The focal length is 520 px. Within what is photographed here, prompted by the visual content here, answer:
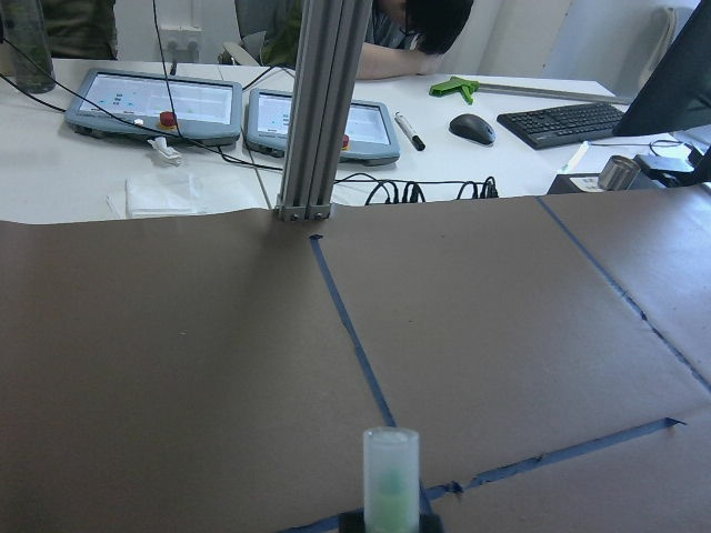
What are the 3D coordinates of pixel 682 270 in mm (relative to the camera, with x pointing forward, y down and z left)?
(778, 1, -493)

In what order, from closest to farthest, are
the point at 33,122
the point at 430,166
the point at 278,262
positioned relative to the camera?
the point at 278,262
the point at 33,122
the point at 430,166

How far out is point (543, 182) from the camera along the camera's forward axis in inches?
43.49

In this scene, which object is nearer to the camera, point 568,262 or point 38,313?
point 38,313

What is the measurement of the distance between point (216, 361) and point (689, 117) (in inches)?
42.06

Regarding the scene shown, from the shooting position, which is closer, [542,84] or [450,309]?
[450,309]

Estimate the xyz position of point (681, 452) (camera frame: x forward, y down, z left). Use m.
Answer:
(0.529, 0.188, -0.335)

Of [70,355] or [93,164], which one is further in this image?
[93,164]

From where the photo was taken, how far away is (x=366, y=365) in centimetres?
53.1

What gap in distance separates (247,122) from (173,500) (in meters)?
0.79

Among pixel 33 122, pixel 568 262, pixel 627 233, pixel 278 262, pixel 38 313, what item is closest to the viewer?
pixel 38 313

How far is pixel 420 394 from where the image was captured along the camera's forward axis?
0.52 metres

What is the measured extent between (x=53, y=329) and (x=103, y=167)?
44.3 centimetres

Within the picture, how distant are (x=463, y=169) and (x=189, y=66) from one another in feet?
2.15

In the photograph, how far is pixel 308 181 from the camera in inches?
24.96

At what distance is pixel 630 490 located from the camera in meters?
0.48

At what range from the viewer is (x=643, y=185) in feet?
3.32

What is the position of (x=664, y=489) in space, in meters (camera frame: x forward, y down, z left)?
(0.493, 0.211, -0.296)

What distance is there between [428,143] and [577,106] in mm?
558

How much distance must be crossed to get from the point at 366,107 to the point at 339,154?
0.56 metres

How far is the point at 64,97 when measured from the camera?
969mm

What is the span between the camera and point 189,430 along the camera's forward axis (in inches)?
17.50

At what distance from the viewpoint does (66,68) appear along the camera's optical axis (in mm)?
1040
